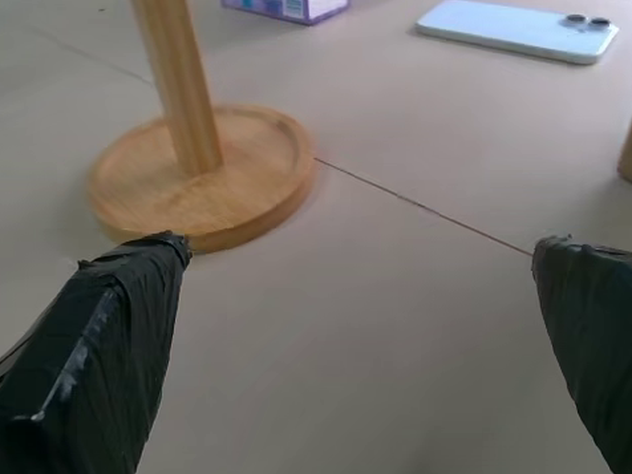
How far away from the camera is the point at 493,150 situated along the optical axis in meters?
0.29

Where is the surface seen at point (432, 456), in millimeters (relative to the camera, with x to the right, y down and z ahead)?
(34, 63, 155)

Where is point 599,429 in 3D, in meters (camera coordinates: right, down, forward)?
(0.042, 0.028, 0.079)

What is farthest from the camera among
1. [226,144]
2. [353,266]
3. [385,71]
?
[385,71]

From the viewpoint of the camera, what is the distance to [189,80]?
0.24 m

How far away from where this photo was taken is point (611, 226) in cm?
24.1

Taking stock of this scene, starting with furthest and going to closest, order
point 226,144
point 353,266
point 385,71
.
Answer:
point 385,71 > point 226,144 > point 353,266

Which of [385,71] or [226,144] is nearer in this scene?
[226,144]

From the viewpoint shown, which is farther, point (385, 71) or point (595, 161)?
point (385, 71)

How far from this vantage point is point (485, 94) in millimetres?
337

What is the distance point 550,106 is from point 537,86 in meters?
0.03

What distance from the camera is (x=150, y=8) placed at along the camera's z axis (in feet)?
0.72

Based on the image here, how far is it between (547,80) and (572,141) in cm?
7.9

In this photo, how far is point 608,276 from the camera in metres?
0.08

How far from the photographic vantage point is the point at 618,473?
0.07 m

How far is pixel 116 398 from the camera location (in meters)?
0.07

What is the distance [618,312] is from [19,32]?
0.56 metres

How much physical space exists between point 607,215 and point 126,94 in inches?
12.41

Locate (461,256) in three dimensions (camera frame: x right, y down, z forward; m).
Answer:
(0.064, 0.009, 0.233)

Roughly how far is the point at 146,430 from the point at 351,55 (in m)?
0.36

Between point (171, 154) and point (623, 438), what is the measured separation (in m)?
0.26

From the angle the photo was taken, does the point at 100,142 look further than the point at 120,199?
Yes

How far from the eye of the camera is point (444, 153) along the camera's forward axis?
289 millimetres
